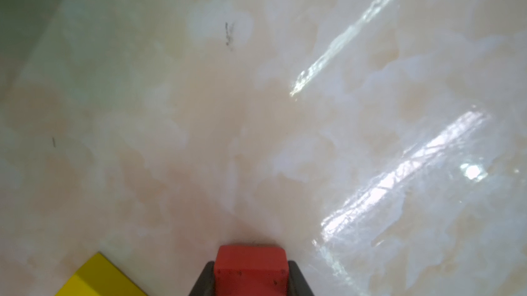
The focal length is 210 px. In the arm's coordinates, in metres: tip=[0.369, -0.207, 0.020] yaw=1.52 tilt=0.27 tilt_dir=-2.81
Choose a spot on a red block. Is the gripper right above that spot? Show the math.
Red block: at (251, 269)
Going straight down, the gripper lands at: (251, 270)
Gap right in the picture ≈ 0.001 m
Gap up in the picture ≈ 0.010 m
Picture right, in the arm's axes = (cos(yaw), sin(yaw)) = (cos(1.52), sin(1.52)) = (0.051, 0.999)
Picture up, in the arm's axes = (-sin(yaw), cos(yaw)) = (-0.999, 0.051)
Move = gap right × picture right + gap up × picture up = 0.001 × (0.051, 0.999) + 0.010 × (-0.999, 0.051) = (-0.010, 0.002) m
Goal = tip + move = (0.369, -0.207) + (-0.010, 0.002) = (0.359, -0.205) m
Length of the move = √((-0.010)² + 0.002²) = 0.010 m
Lined up (within 0.02 m)? 0.010 < 0.02, so yes
